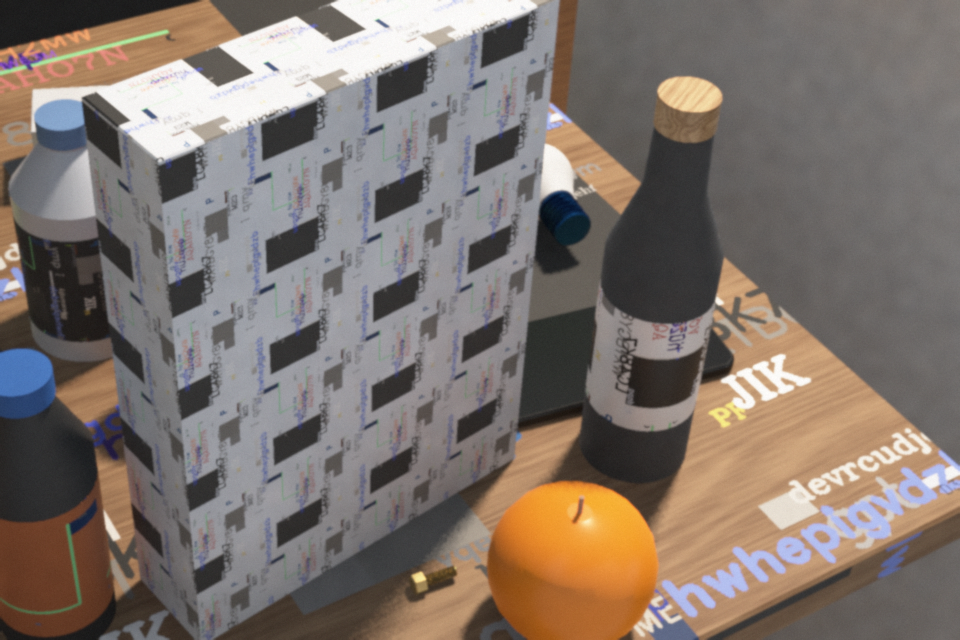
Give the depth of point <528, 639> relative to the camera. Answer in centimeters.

Approx. 78.7 cm

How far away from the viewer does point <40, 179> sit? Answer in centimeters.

Approx. 87.3 cm

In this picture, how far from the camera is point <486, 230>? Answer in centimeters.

Approx. 76.8 cm

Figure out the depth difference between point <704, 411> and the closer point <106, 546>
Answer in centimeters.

Approx. 16.4 cm

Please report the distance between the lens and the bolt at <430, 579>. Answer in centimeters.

Approx. 82.3 cm

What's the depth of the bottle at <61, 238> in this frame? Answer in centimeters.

Approx. 88.1 cm

